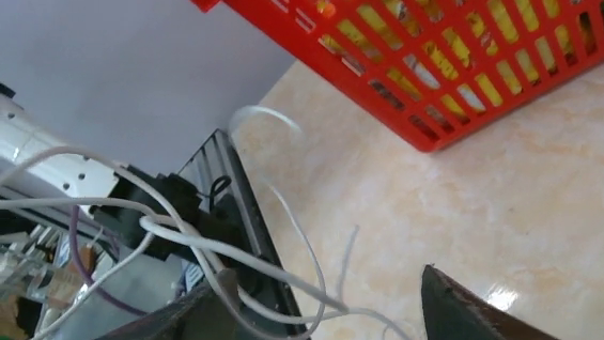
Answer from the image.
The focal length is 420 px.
(1) So is the basket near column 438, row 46 left of the fingers, or right of them? Use a full sentence.
Solution: Aligning the TCP with the basket requires a shift to the right.
(2) How far ahead along the tool axis is the basket from the TCP? Give it in m. Use a full sentence.
Solution: The forward offset of the basket from the gripper's fingertips along the gripper's axis is 0.187 m.
